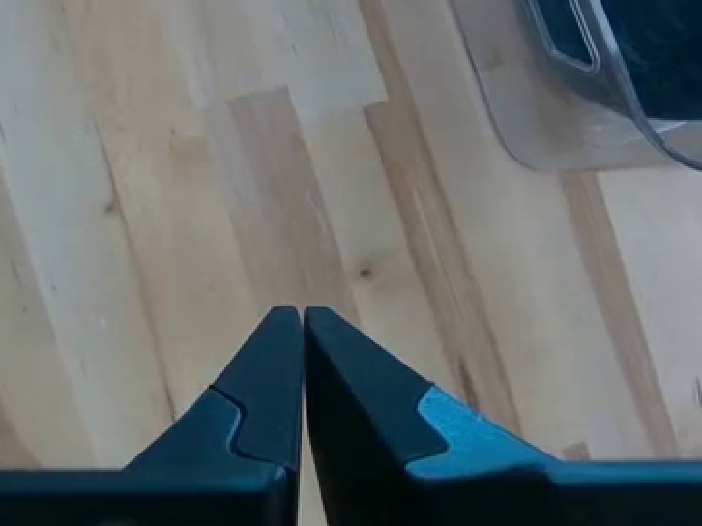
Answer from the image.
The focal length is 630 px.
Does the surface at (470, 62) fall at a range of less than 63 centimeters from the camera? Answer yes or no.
Yes.
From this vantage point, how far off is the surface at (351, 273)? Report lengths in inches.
Around 11.1 inches.
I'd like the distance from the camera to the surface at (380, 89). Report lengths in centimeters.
Around 28.2 centimeters.
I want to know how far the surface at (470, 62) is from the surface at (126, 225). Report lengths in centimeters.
Around 17.0 centimeters.
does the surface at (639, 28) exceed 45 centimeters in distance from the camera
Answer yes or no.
No.
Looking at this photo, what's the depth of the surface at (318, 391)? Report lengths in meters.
Around 0.090 meters.
